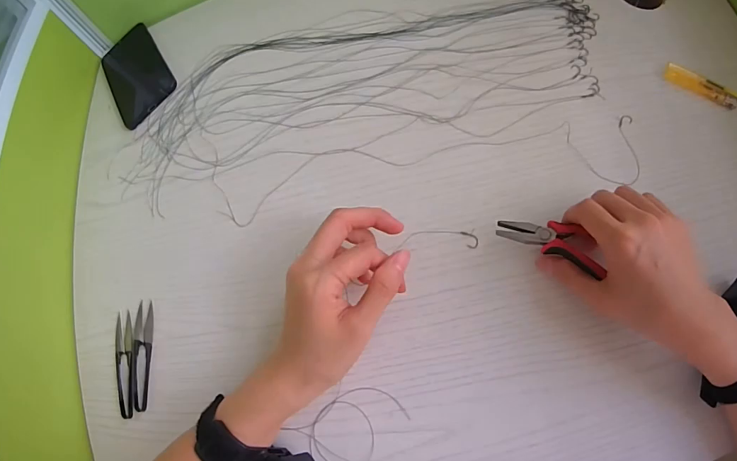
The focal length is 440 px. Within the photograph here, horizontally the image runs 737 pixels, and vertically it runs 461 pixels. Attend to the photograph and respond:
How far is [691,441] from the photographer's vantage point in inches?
9.37

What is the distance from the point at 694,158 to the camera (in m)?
0.294

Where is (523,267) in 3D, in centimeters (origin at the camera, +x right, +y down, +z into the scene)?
(11.3, 2.7, 30.3)

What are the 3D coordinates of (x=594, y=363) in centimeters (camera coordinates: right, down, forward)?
(16.1, 9.7, 27.4)

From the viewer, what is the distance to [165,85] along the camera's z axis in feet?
1.447

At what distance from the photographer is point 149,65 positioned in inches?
18.00

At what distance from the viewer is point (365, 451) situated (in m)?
0.300

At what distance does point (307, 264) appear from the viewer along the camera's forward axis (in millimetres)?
274

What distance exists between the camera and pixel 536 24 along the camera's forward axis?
0.363 meters

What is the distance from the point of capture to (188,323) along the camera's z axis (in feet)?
1.173

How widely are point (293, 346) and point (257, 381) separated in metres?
0.043

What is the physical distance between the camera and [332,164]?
367 mm

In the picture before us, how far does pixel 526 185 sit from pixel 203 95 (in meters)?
0.335

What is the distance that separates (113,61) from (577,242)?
0.580m

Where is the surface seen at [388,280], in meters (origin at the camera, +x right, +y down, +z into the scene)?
(0.012, 0.031, 0.270)
